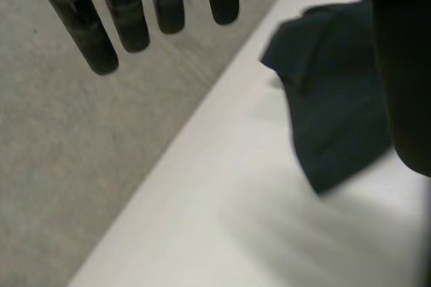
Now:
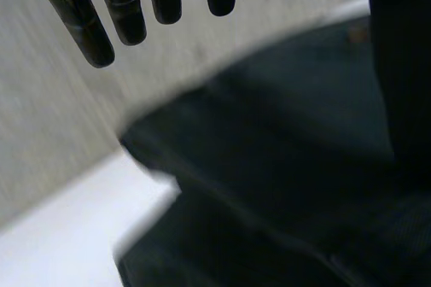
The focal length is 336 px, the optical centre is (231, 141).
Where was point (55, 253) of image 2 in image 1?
[210, 157]
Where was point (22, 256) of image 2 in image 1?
[188, 166]
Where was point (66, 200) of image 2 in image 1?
[192, 130]
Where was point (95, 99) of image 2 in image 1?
[183, 54]
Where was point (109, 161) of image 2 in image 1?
[208, 96]
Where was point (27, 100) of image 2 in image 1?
[142, 70]
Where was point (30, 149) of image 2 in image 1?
[155, 103]
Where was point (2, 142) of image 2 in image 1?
[138, 104]
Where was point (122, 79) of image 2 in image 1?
[196, 32]
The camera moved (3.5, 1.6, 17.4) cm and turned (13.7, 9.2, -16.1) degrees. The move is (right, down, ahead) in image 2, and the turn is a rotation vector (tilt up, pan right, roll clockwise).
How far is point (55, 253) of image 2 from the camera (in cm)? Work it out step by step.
In image 1: (210, 157)
Lens distortion: small
Without the rotation = (210, 157) rotated by (-13.7, -9.2, 16.1) degrees = (138, 226)
Parallax in x = 138 - 55 = 83 px
Pixels from centre = 138 - 231 = -93 px
Depth = (focal length * move right - pixels from centre * move ahead) / parallax = (336 * 3.5 - (-93) * 17.4) / 83 = (1176 - (-1618.2)) / 83 = 2794.2 / 83 = 33.7 cm
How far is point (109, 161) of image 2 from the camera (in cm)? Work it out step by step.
In image 1: (208, 96)
Lens distortion: small
Without the rotation = (208, 96) rotated by (-13.7, -9.2, 16.1) degrees = (156, 163)
Parallax in x = 156 - 109 = 47 px
Pixels from centre = 156 - 231 = -75 px
Depth = (focal length * move right - pixels from centre * move ahead) / parallax = (336 * 3.5 - (-75) * 17.4) / 47 = (1176 - (-1305)) / 47 = 2481 / 47 = 52.8 cm
